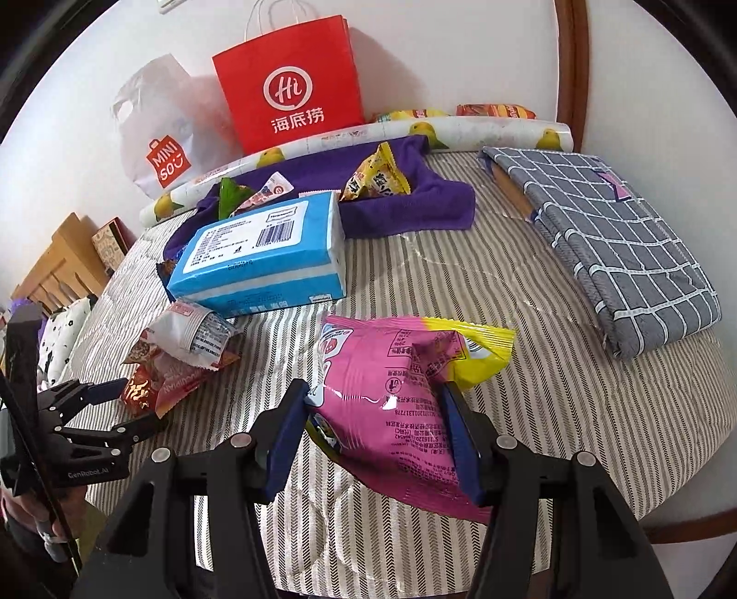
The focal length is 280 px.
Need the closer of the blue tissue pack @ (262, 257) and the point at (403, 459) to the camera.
point at (403, 459)

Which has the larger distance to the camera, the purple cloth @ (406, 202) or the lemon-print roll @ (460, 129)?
lemon-print roll

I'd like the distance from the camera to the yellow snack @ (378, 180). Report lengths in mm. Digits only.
298

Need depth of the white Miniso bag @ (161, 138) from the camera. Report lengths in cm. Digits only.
33.2

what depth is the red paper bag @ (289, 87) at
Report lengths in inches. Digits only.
13.4

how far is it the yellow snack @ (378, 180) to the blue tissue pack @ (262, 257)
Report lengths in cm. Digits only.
17.5

